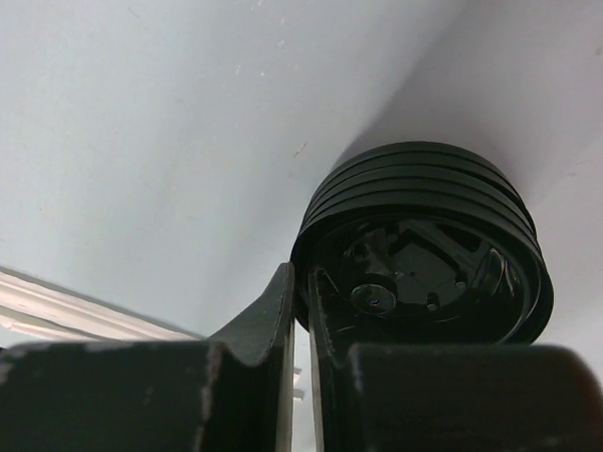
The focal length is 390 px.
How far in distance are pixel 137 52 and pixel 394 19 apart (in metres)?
0.101

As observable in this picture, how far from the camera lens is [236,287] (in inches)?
8.93

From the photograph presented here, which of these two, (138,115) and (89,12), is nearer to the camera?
(89,12)

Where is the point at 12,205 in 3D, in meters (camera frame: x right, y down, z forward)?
(-0.163, -0.012, 0.221)

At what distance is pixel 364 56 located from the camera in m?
0.144

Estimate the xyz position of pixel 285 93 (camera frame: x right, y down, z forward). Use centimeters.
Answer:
(-0.6, -5.3, 15.7)

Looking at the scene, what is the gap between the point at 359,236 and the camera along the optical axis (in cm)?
13.8

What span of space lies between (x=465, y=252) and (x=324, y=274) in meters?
0.050

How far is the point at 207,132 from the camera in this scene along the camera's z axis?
0.173 metres

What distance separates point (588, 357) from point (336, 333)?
0.203m

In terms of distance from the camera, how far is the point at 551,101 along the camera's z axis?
0.461 feet

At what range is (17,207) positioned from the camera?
221 mm

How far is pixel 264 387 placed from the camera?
4.7cm

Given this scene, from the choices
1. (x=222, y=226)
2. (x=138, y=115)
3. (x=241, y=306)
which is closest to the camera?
(x=138, y=115)

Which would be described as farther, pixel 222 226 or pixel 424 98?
pixel 222 226

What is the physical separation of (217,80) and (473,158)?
10.5 centimetres

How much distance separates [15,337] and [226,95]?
11.00 inches

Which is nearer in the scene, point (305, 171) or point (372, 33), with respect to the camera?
point (372, 33)

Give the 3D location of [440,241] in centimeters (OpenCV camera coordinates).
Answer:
(4.7, 0.5, 13.3)

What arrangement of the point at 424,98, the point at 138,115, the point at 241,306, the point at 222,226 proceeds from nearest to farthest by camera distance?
the point at 424,98
the point at 138,115
the point at 222,226
the point at 241,306

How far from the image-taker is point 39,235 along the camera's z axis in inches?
9.11

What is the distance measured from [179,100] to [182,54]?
0.019 m

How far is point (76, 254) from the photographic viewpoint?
23.6cm
